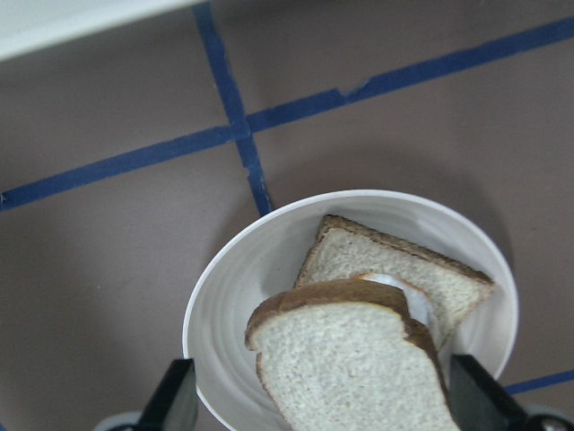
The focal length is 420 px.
**please estimate depth for the bread at [350, 359]**
Roughly 8.7 in

**How far away does the spot at [482, 287] sit from the point where this was shot?**
Roughly 9.4 in

**Range to the spot at [428, 215]?**
Roughly 8.7 in

**Using depth, how far is the bread at [350, 359] from the spot at [482, 287]?**
Roughly 3.4 in

**how far away is the spot at [465, 325] from the camera in this shot**
Roughly 10.4 in

